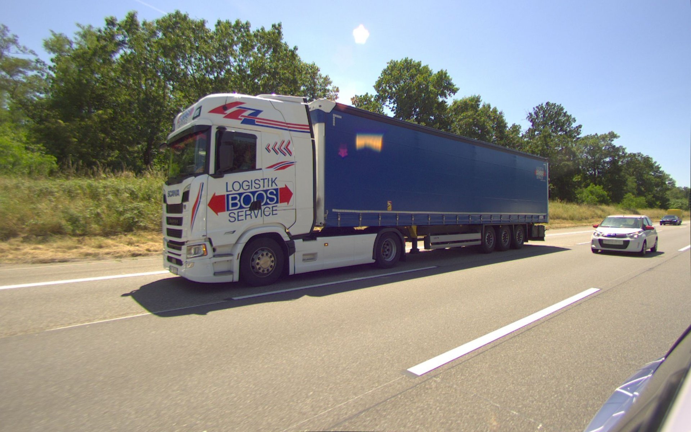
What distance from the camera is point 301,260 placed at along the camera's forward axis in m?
7.79

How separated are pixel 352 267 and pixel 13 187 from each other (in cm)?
1328

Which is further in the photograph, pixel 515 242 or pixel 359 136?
pixel 515 242

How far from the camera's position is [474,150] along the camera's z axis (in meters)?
12.4

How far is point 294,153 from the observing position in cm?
776

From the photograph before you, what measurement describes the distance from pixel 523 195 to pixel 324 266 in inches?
417

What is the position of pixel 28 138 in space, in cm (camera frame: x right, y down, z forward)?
(-2187, -495, 2506)

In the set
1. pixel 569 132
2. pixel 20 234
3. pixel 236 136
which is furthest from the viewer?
pixel 569 132

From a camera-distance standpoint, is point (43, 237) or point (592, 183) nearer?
point (43, 237)

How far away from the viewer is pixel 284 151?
24.9 feet

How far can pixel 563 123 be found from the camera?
6515 cm

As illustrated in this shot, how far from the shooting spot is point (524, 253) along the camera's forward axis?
12.6m

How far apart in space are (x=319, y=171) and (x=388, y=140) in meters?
2.44

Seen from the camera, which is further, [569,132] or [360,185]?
[569,132]

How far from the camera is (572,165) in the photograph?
56.7 metres

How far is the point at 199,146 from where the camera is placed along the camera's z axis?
321 inches

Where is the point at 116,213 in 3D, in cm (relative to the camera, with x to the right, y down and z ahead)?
(-853, 5, 1358)

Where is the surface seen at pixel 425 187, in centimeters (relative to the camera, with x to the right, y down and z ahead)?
(251, -70, 1060)

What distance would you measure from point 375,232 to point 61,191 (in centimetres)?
1227

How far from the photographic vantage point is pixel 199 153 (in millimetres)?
8389

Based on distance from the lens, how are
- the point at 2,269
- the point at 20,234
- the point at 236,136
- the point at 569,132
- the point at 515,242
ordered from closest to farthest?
the point at 236,136 → the point at 2,269 → the point at 20,234 → the point at 515,242 → the point at 569,132

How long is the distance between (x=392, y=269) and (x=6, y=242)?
11752 millimetres

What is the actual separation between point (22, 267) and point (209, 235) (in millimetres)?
6517
